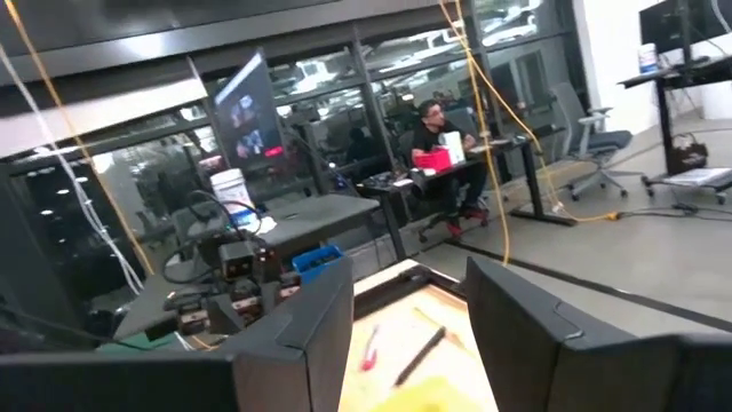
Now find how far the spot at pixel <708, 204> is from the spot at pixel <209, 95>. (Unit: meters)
About 4.09 meters, straight-line.

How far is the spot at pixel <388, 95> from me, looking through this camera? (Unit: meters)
Roughly 4.12 meters from the viewpoint.

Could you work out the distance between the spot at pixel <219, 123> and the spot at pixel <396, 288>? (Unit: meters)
About 1.06 meters.

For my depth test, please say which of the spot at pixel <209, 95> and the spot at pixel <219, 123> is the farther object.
It's the spot at pixel <209, 95>.

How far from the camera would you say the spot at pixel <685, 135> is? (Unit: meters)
Approximately 3.17 meters.

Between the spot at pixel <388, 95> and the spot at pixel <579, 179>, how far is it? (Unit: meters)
Best guess: 2.21 meters.

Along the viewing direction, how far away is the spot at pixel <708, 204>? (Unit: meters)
I'd estimate 2.70 meters.

